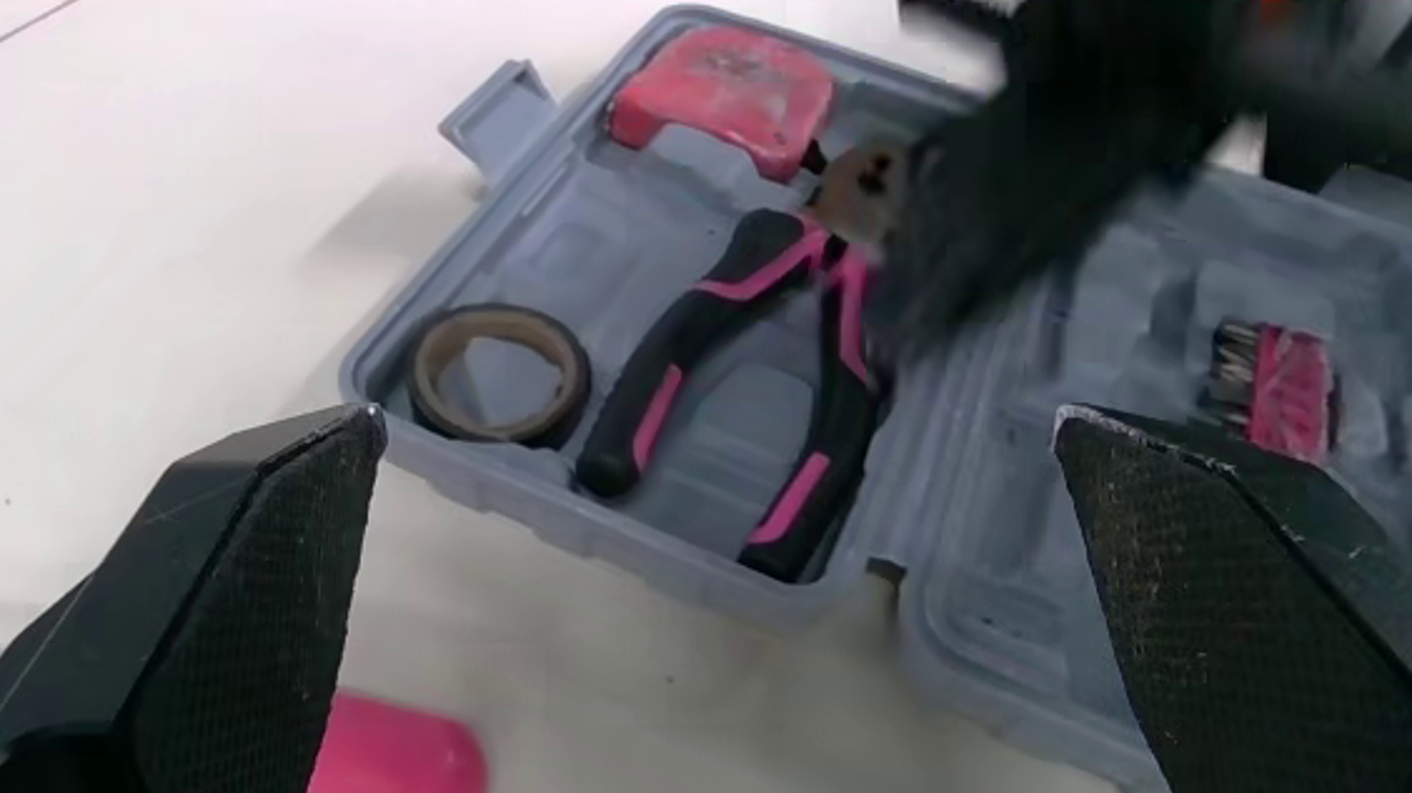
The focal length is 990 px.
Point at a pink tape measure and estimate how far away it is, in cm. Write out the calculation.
Position in the image: (727, 91)
Edges: (634, 75), (827, 119)
Size in the image = sqrt((827 - 634)^2 + (119 - 75)^2) = 198 px
True size ≈ 6.1 cm
Distance = focal length * true size / size in the image = 990 * 6.1 / 198 = 30.5 cm
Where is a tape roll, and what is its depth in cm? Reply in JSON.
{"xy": [504, 371], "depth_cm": 23.6}
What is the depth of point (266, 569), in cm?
7.2
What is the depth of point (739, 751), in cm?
19.0
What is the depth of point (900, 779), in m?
0.189
